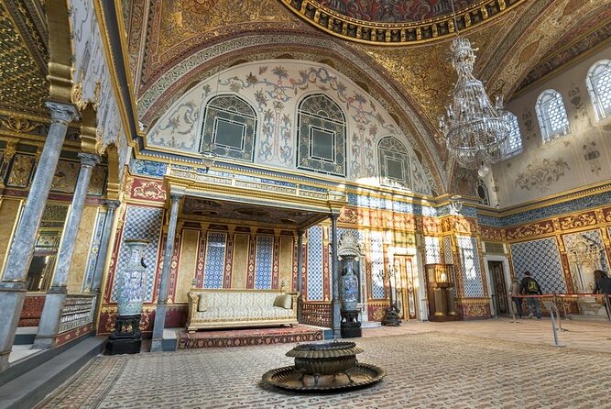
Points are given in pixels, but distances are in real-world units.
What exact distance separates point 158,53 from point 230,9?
2.45 m

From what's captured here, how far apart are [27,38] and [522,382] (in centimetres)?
785

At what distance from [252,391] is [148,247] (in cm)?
575

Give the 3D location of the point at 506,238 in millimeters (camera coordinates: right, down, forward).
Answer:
(9298, 1592, 13969)

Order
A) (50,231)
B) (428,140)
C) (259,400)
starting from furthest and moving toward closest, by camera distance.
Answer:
(428,140) → (50,231) → (259,400)

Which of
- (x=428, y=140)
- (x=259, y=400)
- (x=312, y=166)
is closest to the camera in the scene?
(x=259, y=400)

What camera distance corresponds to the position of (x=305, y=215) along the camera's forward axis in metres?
8.17

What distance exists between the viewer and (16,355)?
3.40 m

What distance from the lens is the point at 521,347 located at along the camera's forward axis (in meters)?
5.49

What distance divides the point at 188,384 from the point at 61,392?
1202 millimetres

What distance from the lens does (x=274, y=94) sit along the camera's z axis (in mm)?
10312

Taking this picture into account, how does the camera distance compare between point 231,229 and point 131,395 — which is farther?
point 231,229

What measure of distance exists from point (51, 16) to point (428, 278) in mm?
11996

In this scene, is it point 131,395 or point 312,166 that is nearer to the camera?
point 131,395

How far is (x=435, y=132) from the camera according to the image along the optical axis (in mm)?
12328

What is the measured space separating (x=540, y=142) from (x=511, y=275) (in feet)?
19.4

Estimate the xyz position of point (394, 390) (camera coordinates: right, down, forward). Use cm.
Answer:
(93, 193, 314)

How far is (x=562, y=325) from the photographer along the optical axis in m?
9.19

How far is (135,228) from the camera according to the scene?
765 cm

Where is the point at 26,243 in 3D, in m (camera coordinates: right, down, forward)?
(-2.82, 0.39, 3.04)

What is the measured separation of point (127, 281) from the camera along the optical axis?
5773 mm

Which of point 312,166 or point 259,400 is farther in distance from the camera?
point 312,166

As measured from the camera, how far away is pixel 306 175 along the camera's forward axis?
9945mm
